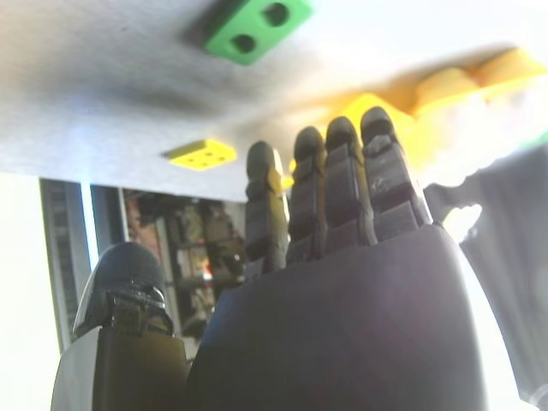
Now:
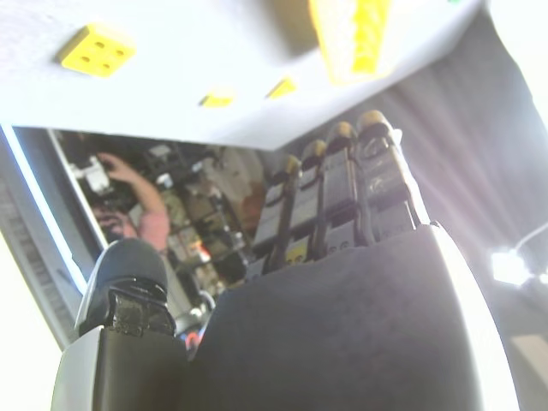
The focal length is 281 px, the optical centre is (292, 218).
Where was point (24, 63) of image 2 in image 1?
[139, 155]
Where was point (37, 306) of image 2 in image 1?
[59, 332]
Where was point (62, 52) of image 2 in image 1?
[174, 152]
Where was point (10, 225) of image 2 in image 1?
[57, 247]
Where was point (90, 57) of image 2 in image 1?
[195, 159]
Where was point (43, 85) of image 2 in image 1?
[145, 166]
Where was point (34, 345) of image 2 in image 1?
[47, 370]
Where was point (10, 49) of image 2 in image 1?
[135, 148]
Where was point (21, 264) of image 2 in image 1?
[57, 287]
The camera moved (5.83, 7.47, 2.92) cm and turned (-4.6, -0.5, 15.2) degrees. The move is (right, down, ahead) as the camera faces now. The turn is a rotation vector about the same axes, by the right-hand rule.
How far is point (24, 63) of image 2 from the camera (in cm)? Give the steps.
Same point in image 1: (139, 155)
Lens distortion: too large to triangulate
Depth by eye ≈ 19.0 cm
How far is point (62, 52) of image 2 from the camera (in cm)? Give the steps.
Same point in image 1: (174, 152)
Lens distortion: too large to triangulate
Depth by eye ≈ 19.8 cm
